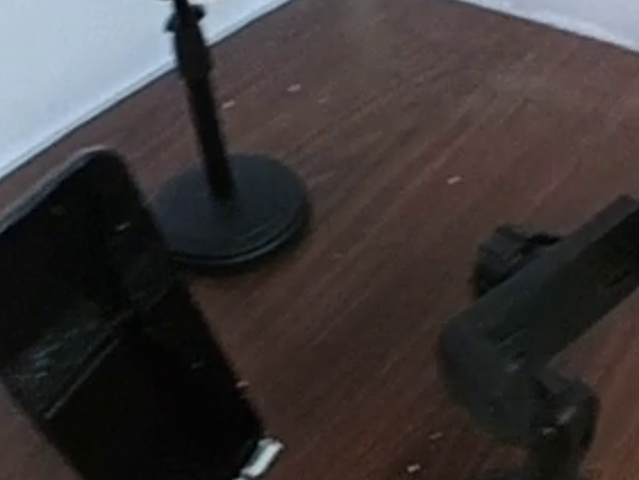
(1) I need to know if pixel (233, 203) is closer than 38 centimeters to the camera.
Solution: no
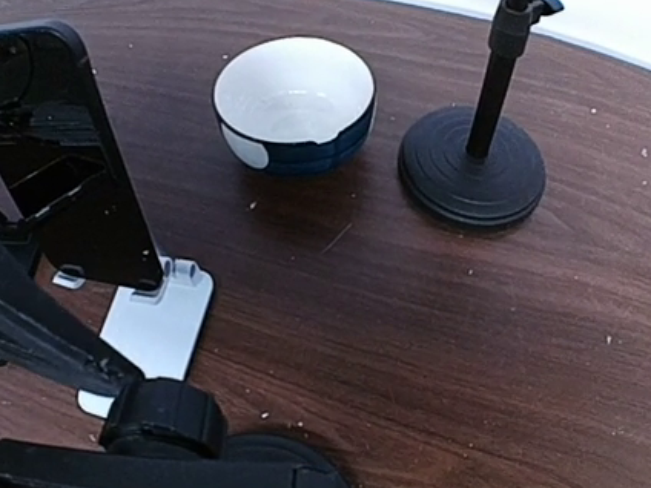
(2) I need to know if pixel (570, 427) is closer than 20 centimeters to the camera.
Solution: no
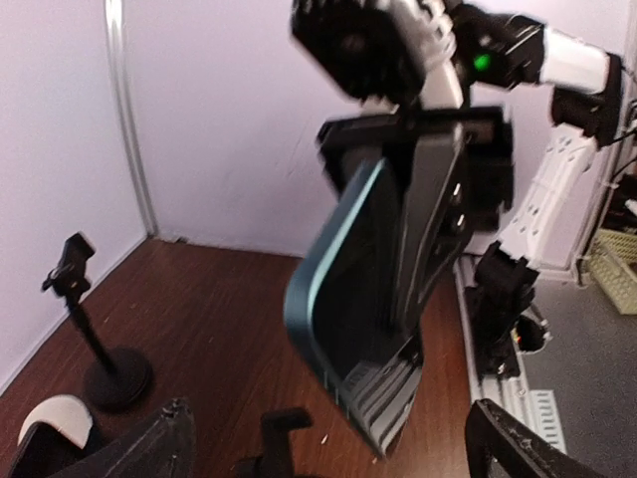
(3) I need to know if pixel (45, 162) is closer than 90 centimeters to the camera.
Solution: yes
